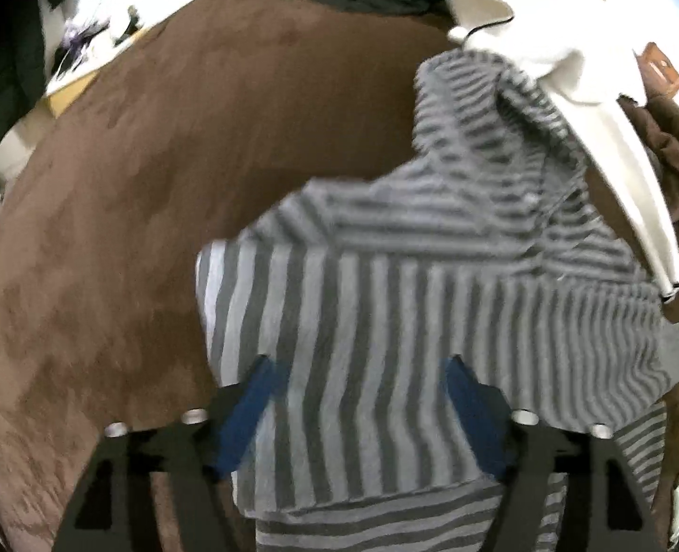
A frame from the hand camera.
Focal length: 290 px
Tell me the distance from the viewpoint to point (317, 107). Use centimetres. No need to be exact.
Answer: 26 cm
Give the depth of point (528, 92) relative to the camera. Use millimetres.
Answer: 264 mm
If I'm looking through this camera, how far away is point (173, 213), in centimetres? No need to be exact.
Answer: 20 cm
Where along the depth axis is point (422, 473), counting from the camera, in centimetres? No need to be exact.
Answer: 13 cm
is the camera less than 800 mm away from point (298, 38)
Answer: yes
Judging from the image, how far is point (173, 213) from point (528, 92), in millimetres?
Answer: 427 mm
